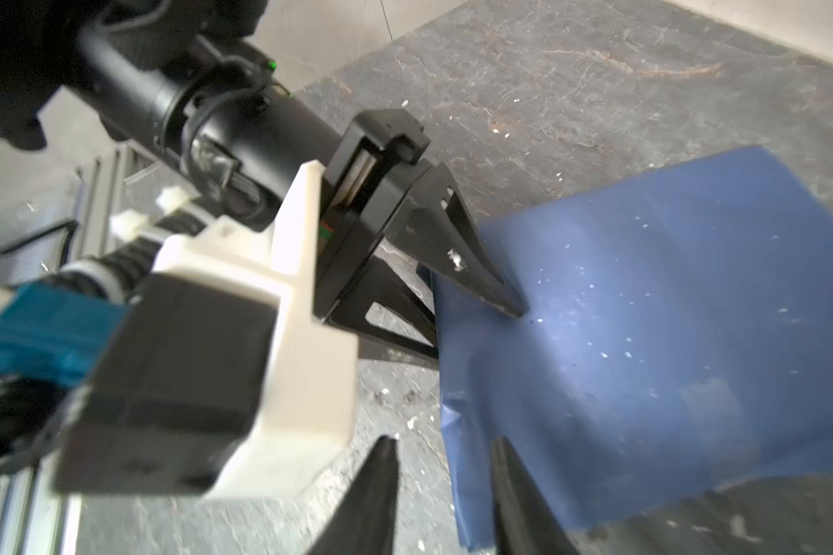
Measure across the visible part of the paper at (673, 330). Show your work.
Physical span ≈ 14.6 cm
Edge pixels: (641, 174), (706, 489)
Span in the image = √((706 - 641)² + (489 - 174)²) = 322 px
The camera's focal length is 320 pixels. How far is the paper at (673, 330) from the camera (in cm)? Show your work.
Distance = focal length · physical span / span in the image = 320 · 14.6 / 322 = 14.5 cm
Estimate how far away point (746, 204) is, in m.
0.170
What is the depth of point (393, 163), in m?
0.123
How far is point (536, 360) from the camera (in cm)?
14.7
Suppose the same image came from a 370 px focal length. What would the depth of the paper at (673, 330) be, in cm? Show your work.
Distance = focal length · physical span / span in the image = 370 · 14.6 / 322 = 16.8 cm
